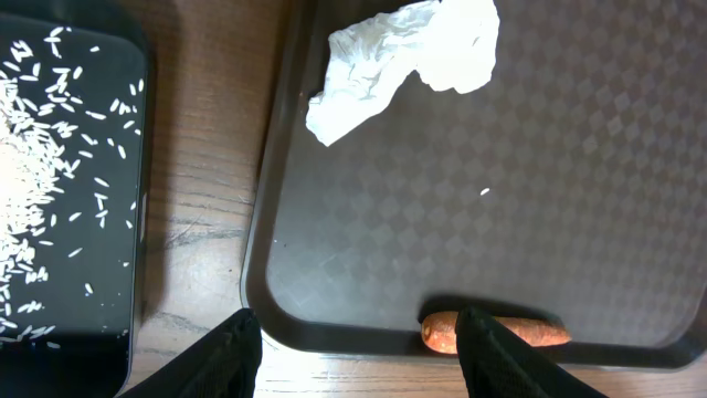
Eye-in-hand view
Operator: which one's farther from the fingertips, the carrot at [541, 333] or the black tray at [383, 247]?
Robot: the carrot
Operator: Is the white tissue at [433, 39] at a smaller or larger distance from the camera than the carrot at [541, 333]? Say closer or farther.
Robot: closer
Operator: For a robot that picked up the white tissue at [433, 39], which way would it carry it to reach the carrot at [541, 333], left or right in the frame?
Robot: right
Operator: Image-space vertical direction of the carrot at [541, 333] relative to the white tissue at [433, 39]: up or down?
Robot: down
